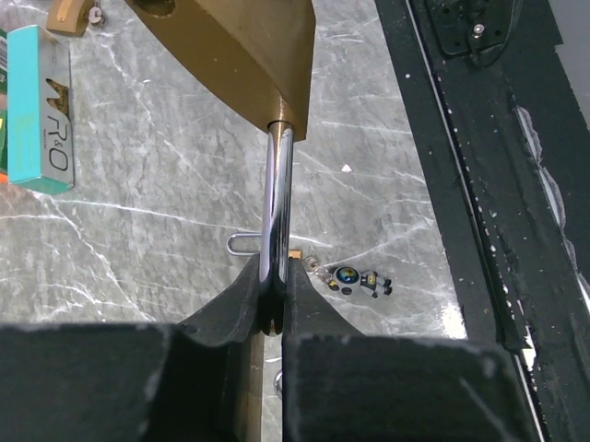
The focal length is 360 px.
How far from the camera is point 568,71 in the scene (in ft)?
1.143

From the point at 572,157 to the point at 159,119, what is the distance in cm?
42.9

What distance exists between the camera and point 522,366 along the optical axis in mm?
317

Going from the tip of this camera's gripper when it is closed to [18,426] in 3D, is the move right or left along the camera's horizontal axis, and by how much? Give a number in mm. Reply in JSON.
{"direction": "left", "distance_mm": 17}

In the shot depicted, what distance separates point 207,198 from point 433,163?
0.782 feet

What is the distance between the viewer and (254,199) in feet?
1.253

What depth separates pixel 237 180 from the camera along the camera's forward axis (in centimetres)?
38.9

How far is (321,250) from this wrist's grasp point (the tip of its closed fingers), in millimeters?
215

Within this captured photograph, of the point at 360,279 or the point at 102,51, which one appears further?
the point at 102,51

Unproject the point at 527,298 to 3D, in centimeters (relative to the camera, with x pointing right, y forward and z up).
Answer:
(21.1, 32.3, -6.8)

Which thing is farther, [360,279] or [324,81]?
[324,81]

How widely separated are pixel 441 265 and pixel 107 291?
34.9cm

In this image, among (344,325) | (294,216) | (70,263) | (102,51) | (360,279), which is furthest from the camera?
(102,51)

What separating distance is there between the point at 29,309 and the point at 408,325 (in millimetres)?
412

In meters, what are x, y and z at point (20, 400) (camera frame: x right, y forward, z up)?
(-0.023, 0.031, -0.015)

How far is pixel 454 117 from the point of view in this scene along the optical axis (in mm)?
361

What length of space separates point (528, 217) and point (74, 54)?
0.554 m

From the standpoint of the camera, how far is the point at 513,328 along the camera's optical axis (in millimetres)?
323

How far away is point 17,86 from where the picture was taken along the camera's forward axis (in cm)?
39.9

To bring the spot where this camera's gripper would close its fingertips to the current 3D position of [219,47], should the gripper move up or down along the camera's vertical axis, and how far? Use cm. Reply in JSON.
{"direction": "up", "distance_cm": 5.9}

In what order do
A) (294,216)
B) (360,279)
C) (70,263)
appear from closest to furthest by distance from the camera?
1. (360,279)
2. (294,216)
3. (70,263)

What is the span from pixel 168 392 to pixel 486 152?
38.3 cm

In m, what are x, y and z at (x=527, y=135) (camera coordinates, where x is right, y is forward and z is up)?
(0.225, 0.344, 0.084)

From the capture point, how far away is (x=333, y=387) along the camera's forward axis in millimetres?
31

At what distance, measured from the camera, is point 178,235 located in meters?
0.389

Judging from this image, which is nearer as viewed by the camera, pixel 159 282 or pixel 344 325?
pixel 344 325

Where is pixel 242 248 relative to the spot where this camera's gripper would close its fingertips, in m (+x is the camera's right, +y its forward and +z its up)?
(-0.047, 0.226, -0.008)
